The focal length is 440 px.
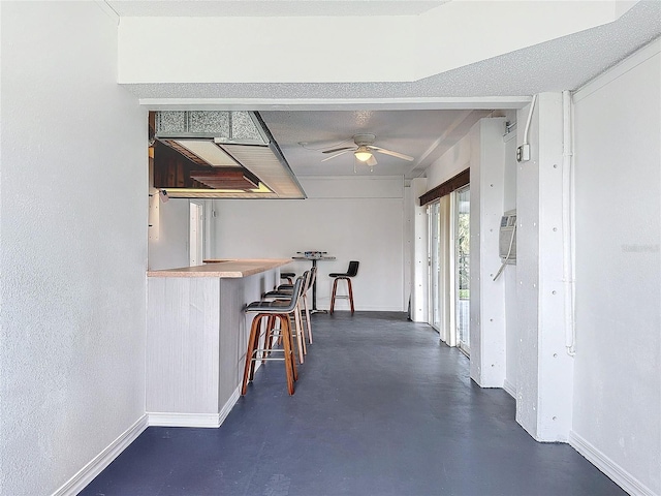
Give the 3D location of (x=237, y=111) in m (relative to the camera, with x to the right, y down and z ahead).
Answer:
(-0.64, -0.94, 2.99)

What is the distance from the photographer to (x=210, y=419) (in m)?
2.89

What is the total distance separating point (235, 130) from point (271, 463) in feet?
7.15

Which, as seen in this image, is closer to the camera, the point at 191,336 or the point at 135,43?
the point at 135,43

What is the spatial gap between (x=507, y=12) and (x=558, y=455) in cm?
240

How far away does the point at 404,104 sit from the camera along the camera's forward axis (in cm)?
279

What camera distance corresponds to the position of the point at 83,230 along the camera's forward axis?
2.14 m

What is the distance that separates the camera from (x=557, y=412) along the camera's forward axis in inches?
105

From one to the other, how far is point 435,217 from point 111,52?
17.1ft

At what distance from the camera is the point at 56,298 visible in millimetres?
1933

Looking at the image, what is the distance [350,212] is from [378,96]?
221 inches

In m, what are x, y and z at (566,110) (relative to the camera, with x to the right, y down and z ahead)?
(1.44, -0.84, 2.66)

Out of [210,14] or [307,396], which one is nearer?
[210,14]

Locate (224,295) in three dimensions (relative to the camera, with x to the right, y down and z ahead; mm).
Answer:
(-758, 336, 3127)

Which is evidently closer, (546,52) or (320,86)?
(546,52)

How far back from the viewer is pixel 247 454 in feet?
8.21

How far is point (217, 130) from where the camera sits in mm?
3125

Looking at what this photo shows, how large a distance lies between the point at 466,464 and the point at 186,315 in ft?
6.36

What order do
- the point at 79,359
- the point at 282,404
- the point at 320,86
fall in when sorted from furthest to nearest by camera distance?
the point at 282,404
the point at 320,86
the point at 79,359

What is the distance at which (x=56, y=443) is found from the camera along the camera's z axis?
193cm

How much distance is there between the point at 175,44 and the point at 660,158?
8.24 ft

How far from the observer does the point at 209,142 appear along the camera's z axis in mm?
3279

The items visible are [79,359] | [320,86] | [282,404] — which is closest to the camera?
[79,359]
